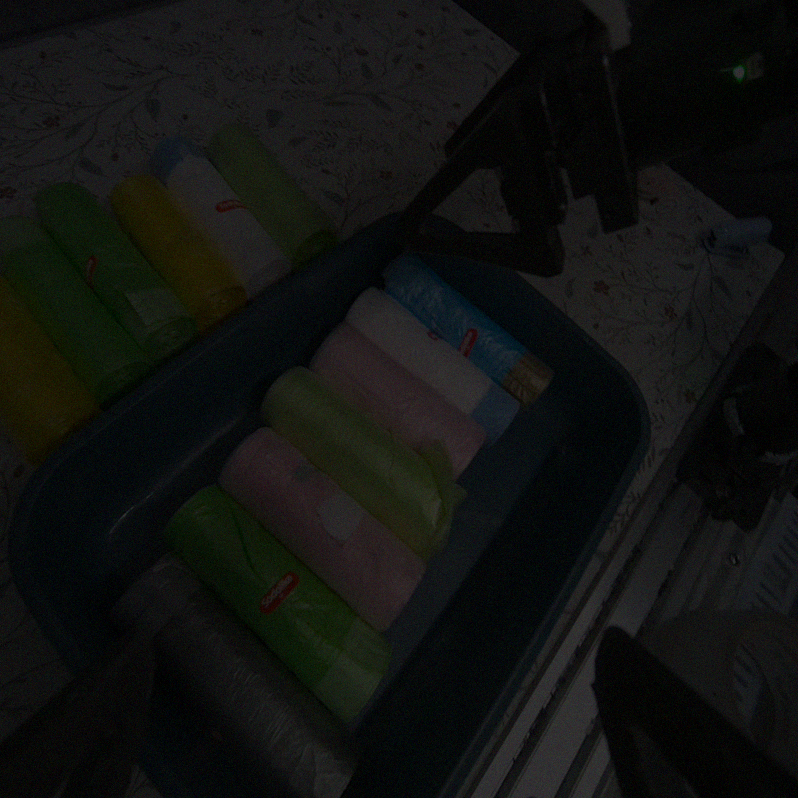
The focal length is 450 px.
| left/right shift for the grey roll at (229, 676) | 7.2 cm to the left. |
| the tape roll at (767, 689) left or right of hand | Right. |
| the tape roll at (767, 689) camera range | 31.7 cm. |
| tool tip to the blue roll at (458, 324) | 28.3 cm. |
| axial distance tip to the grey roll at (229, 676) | 8.1 cm. |
